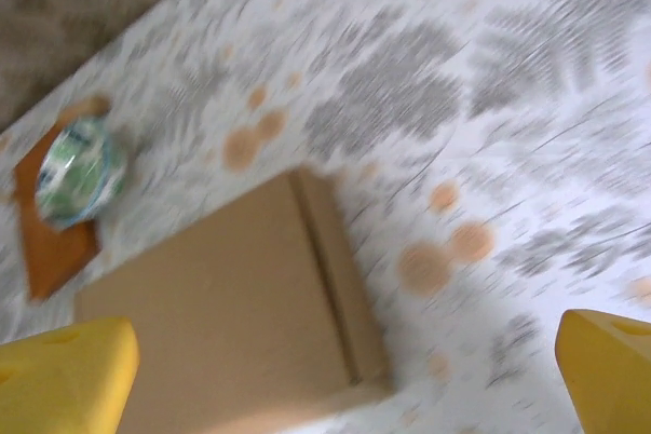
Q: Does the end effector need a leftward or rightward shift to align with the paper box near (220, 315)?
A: Confirmed: left.
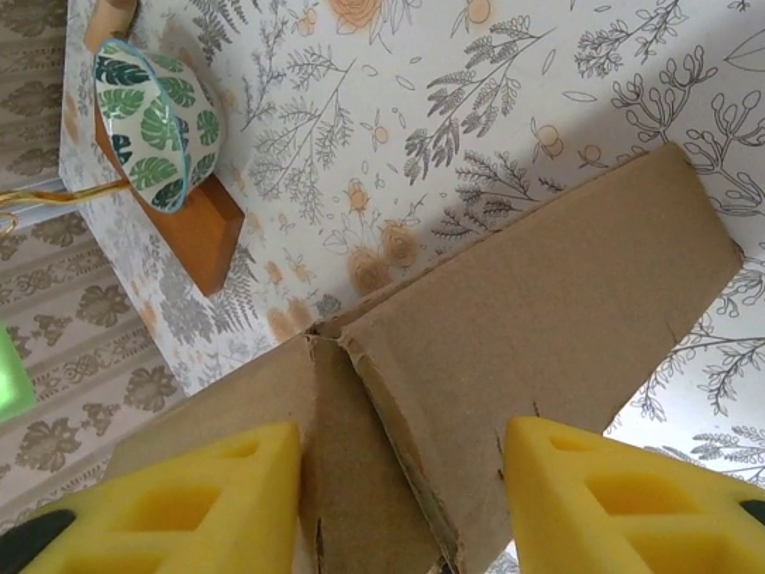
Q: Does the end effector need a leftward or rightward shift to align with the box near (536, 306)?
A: Confirmed: right.
